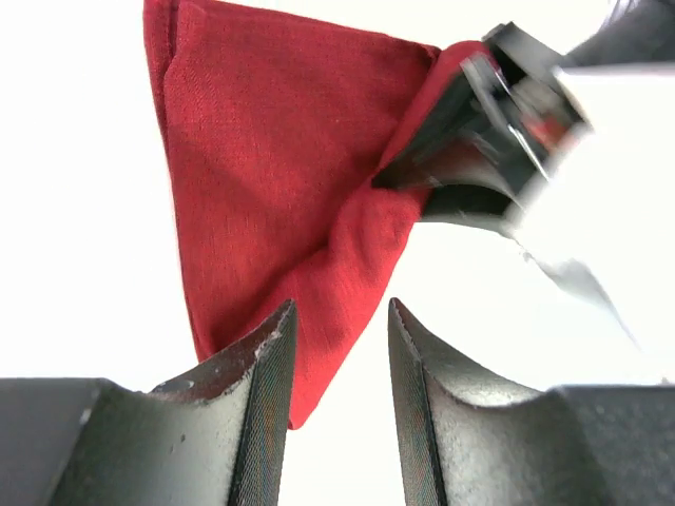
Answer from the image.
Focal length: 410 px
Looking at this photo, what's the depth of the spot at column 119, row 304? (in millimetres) From the lens, the spot at column 119, row 304 is about 168mm away.
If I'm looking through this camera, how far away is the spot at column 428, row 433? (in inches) The estimated depth of the spot at column 428, row 433 from the camera is 3.0in.
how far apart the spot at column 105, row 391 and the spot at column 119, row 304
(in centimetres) The spot at column 105, row 391 and the spot at column 119, row 304 sit about 14.9cm from each other.
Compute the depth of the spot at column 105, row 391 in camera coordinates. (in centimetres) Looking through the camera, the spot at column 105, row 391 is about 3.7cm away.
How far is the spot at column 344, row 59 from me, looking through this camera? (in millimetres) Measured from the camera, the spot at column 344, row 59 is 230mm away.
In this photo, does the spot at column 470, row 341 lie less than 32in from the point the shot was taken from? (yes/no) Yes.
